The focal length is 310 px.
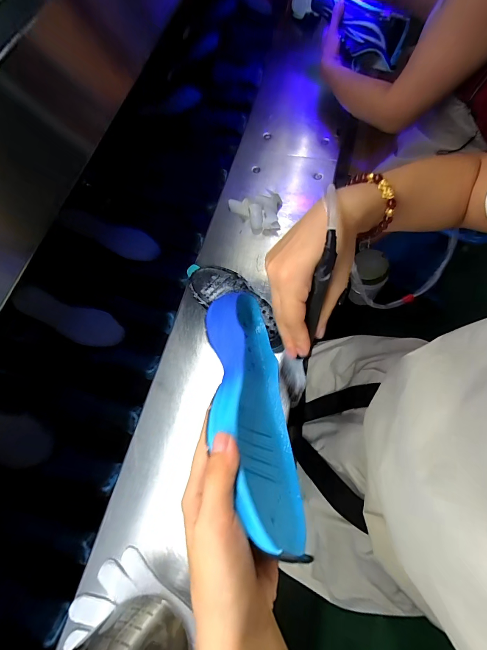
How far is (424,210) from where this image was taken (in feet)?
0.93

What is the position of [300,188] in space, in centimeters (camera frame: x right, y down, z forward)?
(12.7, -30.1, 64.8)

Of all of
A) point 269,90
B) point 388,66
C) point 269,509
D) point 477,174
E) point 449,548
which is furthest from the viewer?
point 269,90

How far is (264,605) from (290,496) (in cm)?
6.7

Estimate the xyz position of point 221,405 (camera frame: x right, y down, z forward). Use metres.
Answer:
(-0.016, 0.061, 0.250)

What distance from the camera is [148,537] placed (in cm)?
48.6

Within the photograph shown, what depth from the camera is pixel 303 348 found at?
26.0 centimetres

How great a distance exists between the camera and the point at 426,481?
21.5 centimetres

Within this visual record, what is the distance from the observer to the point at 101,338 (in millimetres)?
634

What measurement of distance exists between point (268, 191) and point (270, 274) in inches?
19.05

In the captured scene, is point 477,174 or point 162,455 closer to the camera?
point 477,174

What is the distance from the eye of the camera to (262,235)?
0.63 m

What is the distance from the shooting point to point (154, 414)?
1.758ft

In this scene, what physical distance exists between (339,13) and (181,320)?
71.2 cm

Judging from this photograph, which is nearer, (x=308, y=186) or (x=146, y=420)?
(x=146, y=420)

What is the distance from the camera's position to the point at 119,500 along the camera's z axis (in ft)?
1.65

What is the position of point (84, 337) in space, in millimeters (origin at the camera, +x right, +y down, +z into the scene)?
(-305, 20, 627)

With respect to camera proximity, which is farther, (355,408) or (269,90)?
(269,90)

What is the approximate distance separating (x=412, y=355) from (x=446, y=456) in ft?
0.41

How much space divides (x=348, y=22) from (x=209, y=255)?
57.3 cm

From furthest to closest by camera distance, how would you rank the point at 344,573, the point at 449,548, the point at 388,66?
the point at 388,66 > the point at 344,573 > the point at 449,548

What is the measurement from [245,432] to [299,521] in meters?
0.07

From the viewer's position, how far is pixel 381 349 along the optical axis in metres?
0.47
